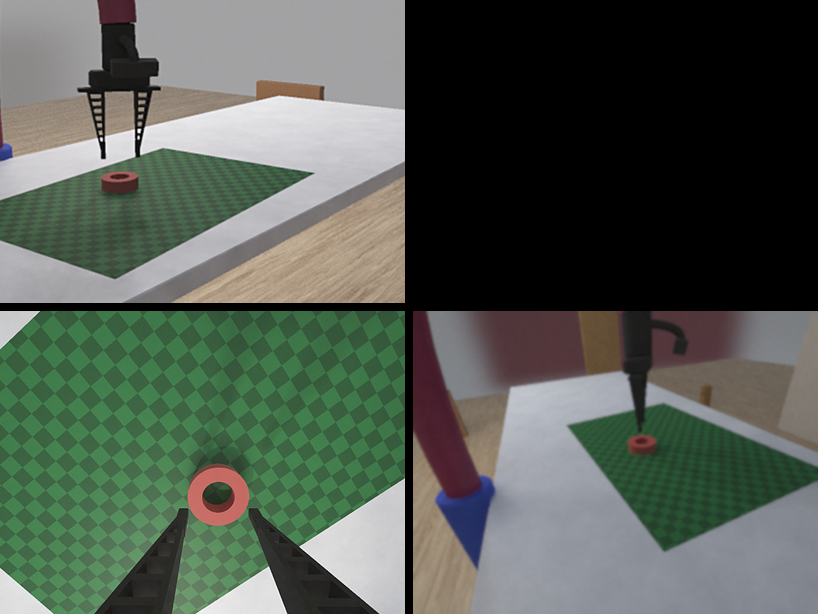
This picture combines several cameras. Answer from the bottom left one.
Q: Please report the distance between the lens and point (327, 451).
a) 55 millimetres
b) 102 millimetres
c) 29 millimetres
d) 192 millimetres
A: d
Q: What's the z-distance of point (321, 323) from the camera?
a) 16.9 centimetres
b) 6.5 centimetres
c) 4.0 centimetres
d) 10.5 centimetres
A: a
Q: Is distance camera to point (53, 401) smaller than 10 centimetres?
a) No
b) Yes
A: a
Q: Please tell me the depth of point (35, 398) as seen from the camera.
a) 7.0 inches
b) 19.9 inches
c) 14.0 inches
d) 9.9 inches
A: a
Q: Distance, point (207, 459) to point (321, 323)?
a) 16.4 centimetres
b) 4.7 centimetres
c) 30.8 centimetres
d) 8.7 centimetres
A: a
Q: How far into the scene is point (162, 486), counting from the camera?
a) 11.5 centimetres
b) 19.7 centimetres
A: b
